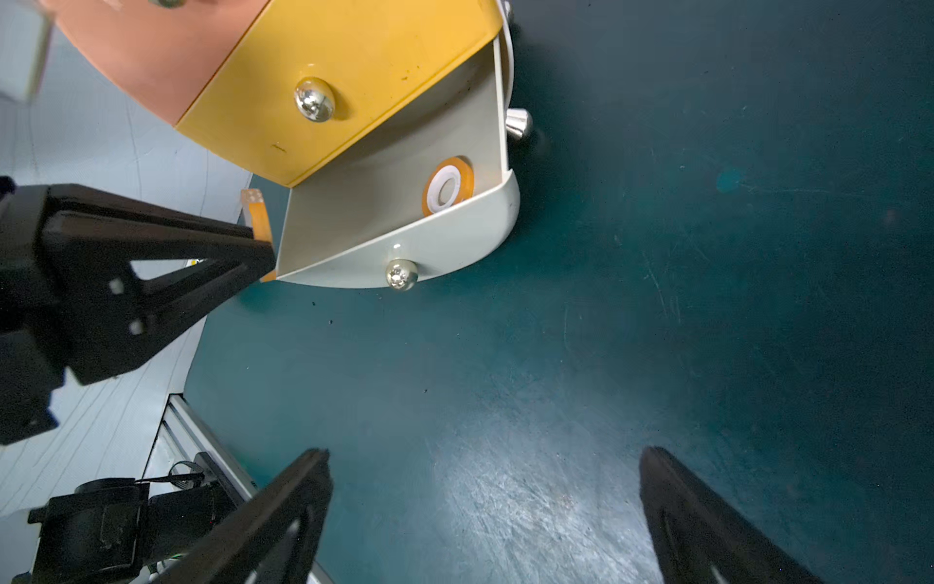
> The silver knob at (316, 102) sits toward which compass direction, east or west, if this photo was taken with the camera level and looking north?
west
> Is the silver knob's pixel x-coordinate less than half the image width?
yes
